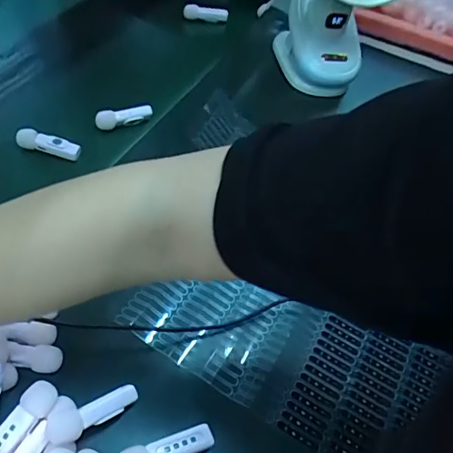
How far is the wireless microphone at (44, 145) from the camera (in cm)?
45.7
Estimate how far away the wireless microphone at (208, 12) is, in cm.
65.1
